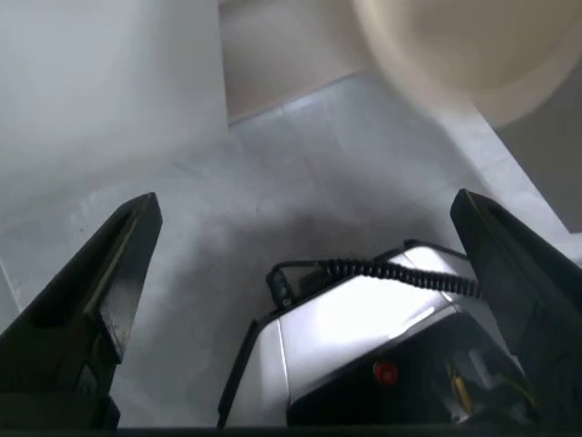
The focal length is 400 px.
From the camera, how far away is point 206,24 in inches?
12.70

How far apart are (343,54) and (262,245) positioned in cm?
34.9

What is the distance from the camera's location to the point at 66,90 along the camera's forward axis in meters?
0.31

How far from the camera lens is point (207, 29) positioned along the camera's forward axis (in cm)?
32.9

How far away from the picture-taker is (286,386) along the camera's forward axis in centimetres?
46.3

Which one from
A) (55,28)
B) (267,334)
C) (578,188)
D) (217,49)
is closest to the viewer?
(55,28)

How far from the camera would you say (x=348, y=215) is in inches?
29.27

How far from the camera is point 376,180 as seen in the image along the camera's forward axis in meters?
0.76

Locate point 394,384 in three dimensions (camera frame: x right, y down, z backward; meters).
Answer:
(0.126, 0.202, -0.482)

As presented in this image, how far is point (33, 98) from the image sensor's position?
30.3cm

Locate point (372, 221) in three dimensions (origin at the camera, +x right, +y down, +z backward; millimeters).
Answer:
(153, 6, -750)

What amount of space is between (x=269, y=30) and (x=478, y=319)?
0.51 meters

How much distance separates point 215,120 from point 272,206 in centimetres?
23.2

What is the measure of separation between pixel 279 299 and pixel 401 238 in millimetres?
345

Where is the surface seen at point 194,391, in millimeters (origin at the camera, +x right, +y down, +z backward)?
(-170, 304, -684)

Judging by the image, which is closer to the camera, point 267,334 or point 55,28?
point 55,28

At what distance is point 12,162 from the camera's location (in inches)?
14.87

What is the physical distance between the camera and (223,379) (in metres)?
0.69

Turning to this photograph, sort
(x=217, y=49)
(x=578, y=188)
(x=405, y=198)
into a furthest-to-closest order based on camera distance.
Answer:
(x=405, y=198) → (x=578, y=188) → (x=217, y=49)

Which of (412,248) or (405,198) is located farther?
(405,198)

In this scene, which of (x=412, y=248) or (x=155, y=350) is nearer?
(x=412, y=248)

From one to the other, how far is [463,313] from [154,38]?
0.46m

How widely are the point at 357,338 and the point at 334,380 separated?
58 millimetres
